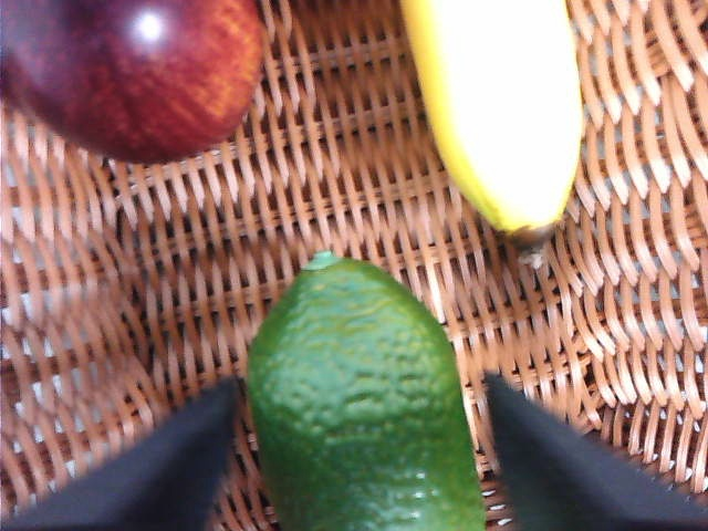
1. Give the coordinates of the banana relative to where the fingertips meet when the gripper is closed, in centimetres, camera axes x right, y down, z forward.
(3.0, -7.9, -0.3)
